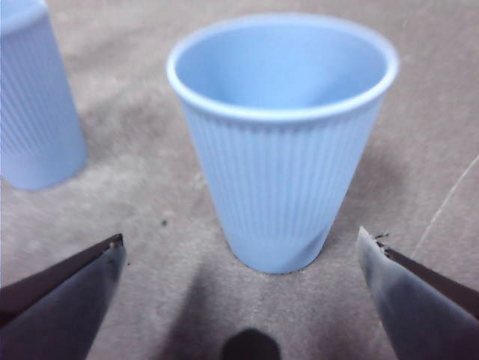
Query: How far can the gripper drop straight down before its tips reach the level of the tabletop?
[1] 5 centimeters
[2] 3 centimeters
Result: 1
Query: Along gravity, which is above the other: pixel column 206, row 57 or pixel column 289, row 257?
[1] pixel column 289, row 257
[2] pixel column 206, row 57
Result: 2
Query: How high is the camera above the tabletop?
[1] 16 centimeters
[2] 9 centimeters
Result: 1
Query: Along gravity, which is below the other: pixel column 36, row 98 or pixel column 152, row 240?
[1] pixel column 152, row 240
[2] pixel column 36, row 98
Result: 1
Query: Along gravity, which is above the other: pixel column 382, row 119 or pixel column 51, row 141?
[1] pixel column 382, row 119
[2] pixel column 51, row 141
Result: 2
